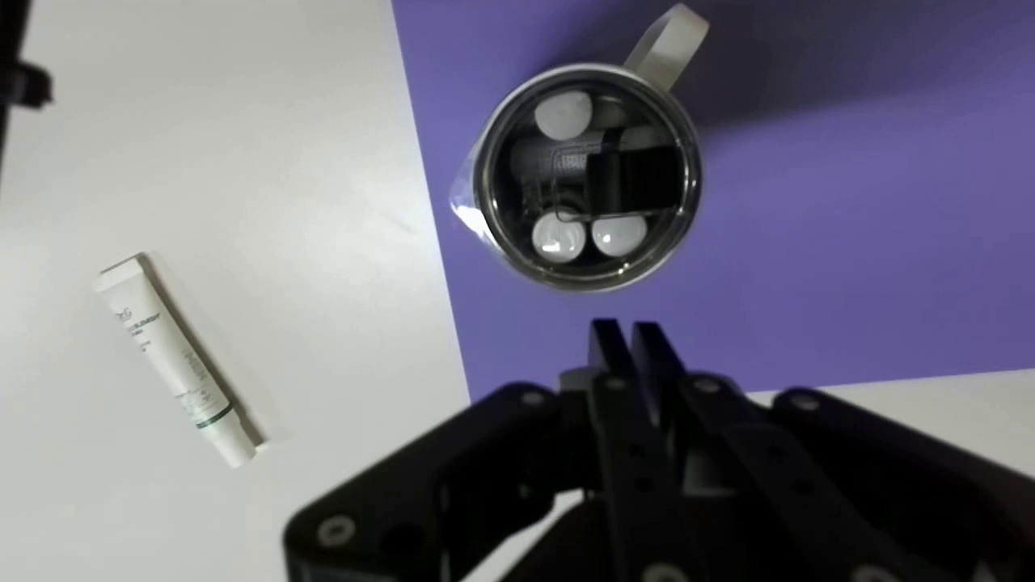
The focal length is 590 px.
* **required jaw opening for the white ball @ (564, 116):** 0.8 inches
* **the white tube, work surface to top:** 0.8 inches
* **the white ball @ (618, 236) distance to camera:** 9.2 inches
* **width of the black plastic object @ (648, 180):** 0.9 inches
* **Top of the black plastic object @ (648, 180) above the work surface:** 3.7 inches
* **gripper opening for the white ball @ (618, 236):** 0.8 inches
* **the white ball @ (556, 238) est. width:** 0.9 inches
